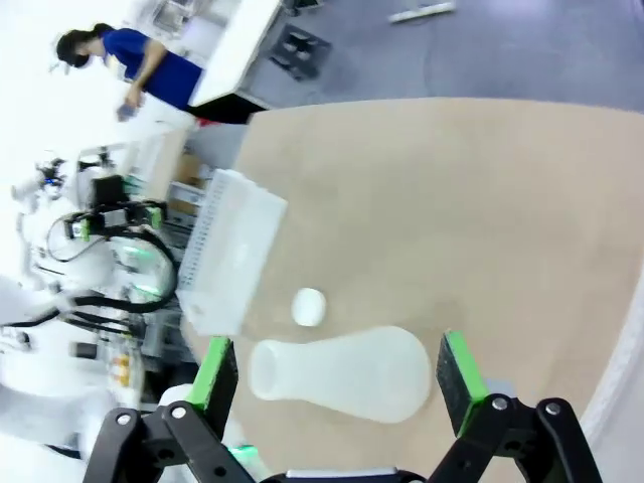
Prompt: How far is point 515,68 from where the picture was taken?
(1) 214.7 cm (2) 374.0 cm (3) 123.2 cm
Response: (3)

Prompt: Tell me the distance from the camera to point 609,338.
(1) 8.1 cm (2) 13.5 cm (3) 4.9 cm (4) 22.3 cm
Response: (4)

Prompt: If I'm looking through this camera, how far away is point 306,369?
(1) 54.0 cm (2) 7.4 cm (3) 27.8 cm (4) 14.3 cm
Response: (3)

Prompt: Tell me how far into the scene point 192,278 sits, measured from the camera.
(1) 161.8 cm (2) 78.0 cm
Response: (2)

Prompt: Give me the range from the camera to point 374,136.
(1) 12.8 cm (2) 6.5 cm (3) 50.2 cm (4) 25.4 cm
Response: (3)

Prompt: Checking: how far is point 374,136 from point 515,68?
(1) 215.5 cm (2) 393.6 cm (3) 118.0 cm (4) 64.6 cm
Response: (3)

Prompt: Depth to point 540,224, please.
(1) 13.7 cm (2) 29.7 cm
Response: (2)

